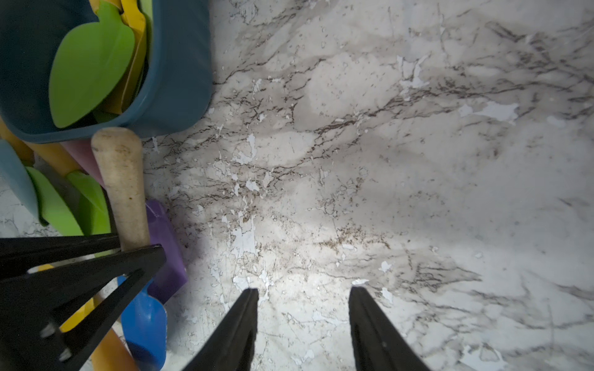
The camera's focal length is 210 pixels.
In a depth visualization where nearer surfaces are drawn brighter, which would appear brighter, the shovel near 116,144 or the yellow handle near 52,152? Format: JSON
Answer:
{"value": "the shovel"}
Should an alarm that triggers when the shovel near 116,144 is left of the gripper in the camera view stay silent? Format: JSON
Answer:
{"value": "no"}
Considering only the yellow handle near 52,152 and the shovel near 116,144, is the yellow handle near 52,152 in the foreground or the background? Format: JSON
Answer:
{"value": "the background"}
